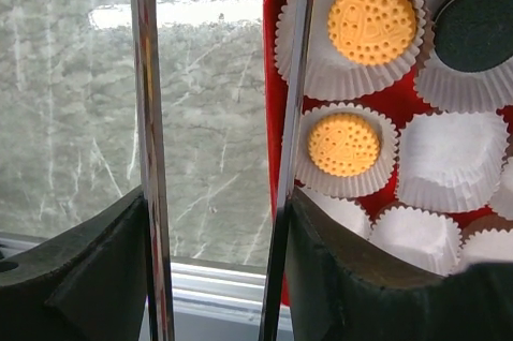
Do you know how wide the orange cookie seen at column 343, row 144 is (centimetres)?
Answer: 4.8 cm.
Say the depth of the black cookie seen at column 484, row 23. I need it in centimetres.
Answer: 21.6 cm.
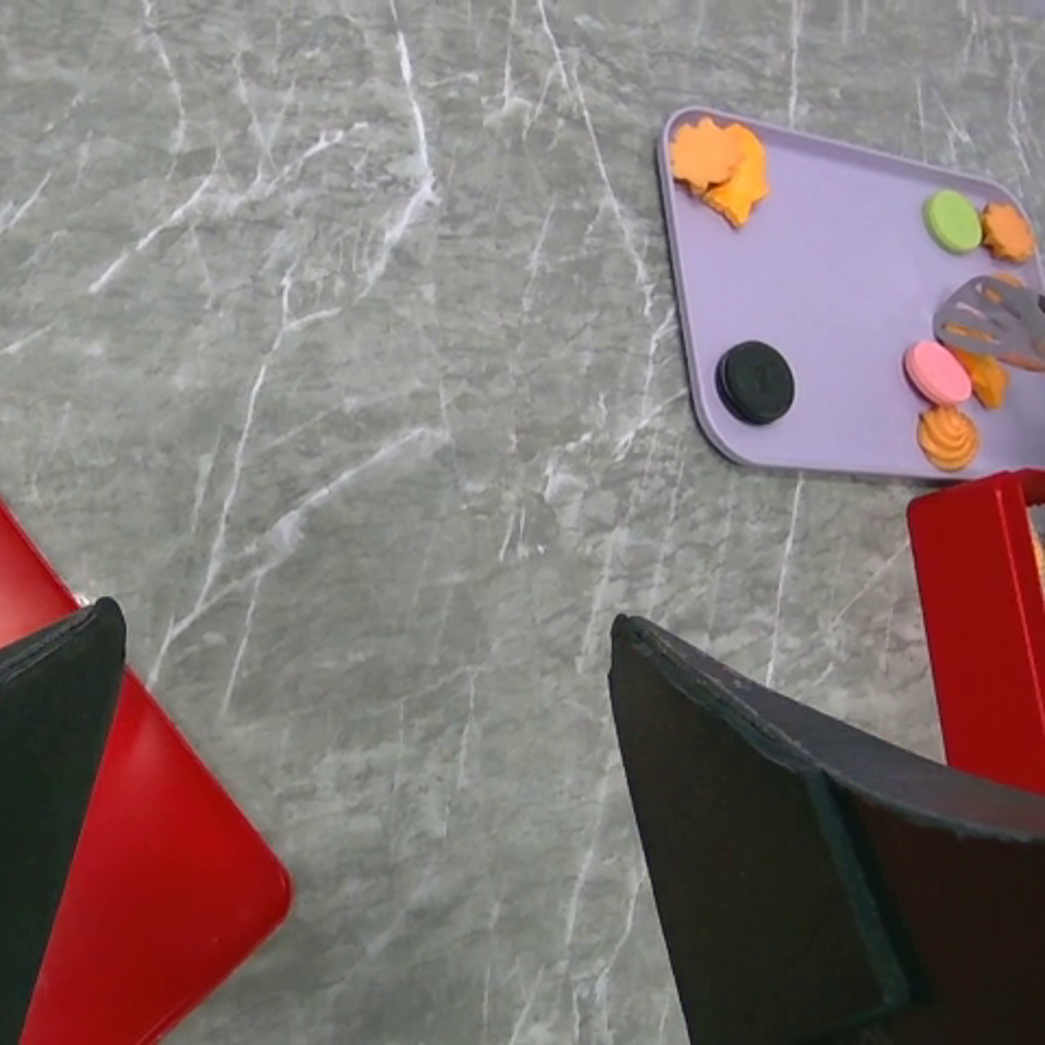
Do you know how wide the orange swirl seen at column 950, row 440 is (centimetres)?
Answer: 4.0 cm.
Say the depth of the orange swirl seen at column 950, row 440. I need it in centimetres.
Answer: 49.8 cm.
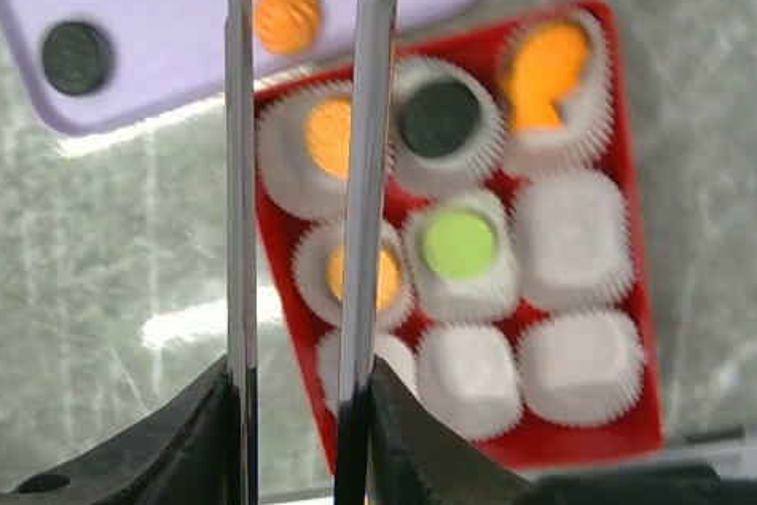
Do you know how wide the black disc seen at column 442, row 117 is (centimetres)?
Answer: 4.6 cm.
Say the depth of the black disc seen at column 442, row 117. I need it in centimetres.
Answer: 36.0 cm.
